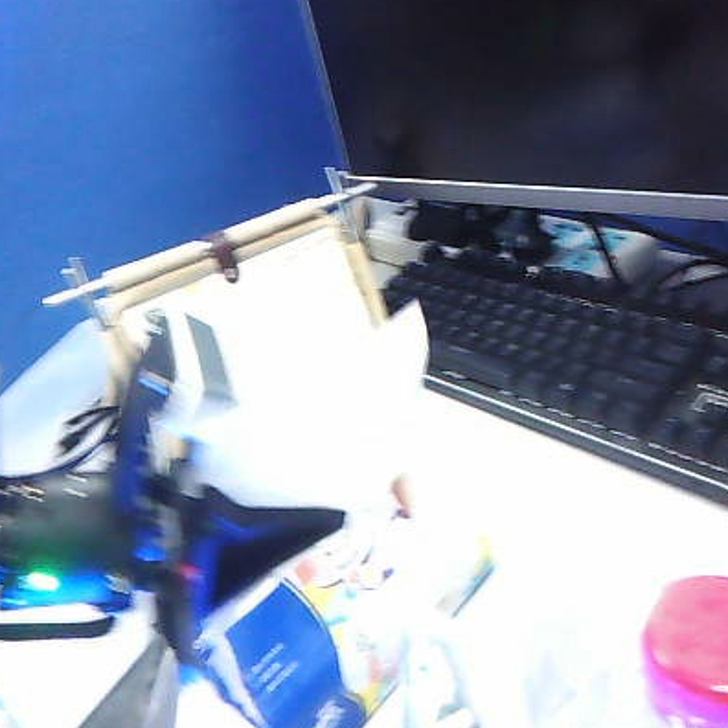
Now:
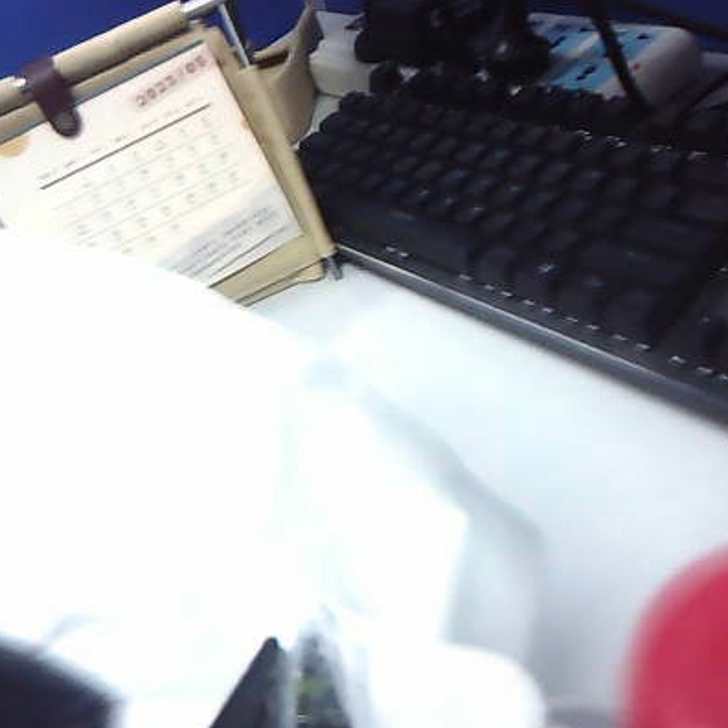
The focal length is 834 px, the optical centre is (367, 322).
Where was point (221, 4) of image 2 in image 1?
[340, 202]
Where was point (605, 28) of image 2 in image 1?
[596, 231]
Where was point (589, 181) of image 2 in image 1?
[591, 332]
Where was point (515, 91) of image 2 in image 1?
[532, 269]
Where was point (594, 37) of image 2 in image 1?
[585, 235]
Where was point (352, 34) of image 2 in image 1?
[400, 218]
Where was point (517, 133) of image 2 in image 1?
[537, 298]
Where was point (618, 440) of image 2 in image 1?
[616, 499]
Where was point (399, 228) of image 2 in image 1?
[455, 358]
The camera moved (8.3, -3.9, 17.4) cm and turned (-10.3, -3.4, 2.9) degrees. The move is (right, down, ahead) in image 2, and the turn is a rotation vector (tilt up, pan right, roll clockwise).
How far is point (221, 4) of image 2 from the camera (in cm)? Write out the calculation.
Match in image 1: (340, 202)
Lens distortion: small
With the camera's turn undone = (340, 202) rotated by (10.3, 3.4, -2.9) degrees = (379, 44)
Disparity in x = 379 - 221 = 158 px
Pixels from centre = 379 - 367 = 12 px
Depth = (focal length × move right - pixels from centre × move ahead) / disparity = (834 × 8.3 - 12 × 17.4) / 158 = (6922.2 - 208.8) / 158 = 6713.4 / 158 = 42.5 cm
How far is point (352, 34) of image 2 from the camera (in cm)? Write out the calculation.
Match in image 1: (400, 218)
Lens distortion: small
With the camera's turn undone = (400, 218) rotated by (10.3, 3.4, -2.9) degrees = (443, 57)
Disparity in x = 443 - 352 = 91 px
Pixels from centre = 443 - 367 = 76 px
Depth = (focal length × move right - pixels from centre × move ahead) / disparity = (834 × 8.3 - 76 × 17.4) / 91 = (6922.2 - 1322.4) / 91 = 5599.8 / 91 = 61.5 cm
